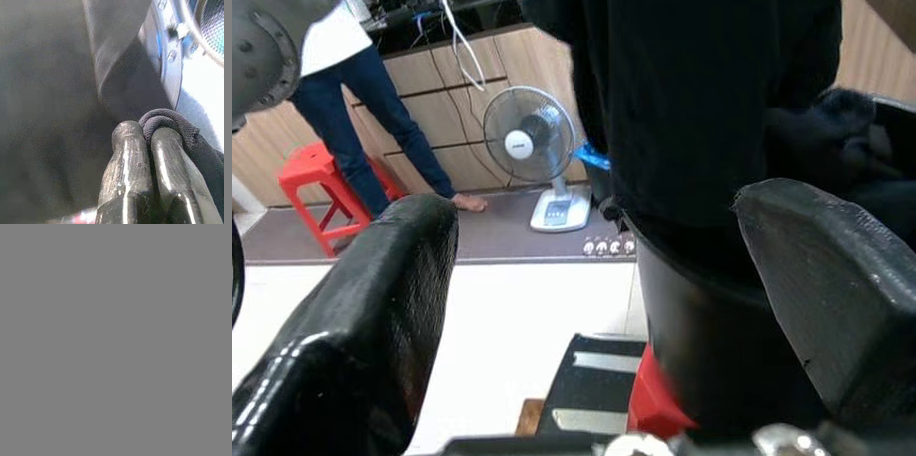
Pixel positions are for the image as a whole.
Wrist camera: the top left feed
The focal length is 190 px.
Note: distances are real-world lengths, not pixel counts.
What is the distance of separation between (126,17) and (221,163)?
15.4 cm

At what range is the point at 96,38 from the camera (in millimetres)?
173

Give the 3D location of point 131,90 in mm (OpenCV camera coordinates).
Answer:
(18, -20, 176)

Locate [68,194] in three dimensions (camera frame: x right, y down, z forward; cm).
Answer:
(-4.9, 9.4, 22.2)

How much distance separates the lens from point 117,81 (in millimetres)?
170

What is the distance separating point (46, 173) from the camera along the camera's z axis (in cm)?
20.4

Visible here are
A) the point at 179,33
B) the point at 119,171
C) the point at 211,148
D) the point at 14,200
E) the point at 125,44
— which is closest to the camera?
the point at 119,171

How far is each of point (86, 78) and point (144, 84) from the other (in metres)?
0.056

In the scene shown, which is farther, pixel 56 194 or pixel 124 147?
pixel 56 194

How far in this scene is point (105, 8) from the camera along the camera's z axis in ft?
0.585

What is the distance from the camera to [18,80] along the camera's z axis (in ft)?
0.597

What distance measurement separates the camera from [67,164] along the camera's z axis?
201 millimetres

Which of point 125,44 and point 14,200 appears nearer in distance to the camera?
point 125,44

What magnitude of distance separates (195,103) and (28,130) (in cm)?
27.2

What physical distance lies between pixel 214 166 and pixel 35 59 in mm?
172

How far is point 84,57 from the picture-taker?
18.3 centimetres

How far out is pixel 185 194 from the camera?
0.052 meters
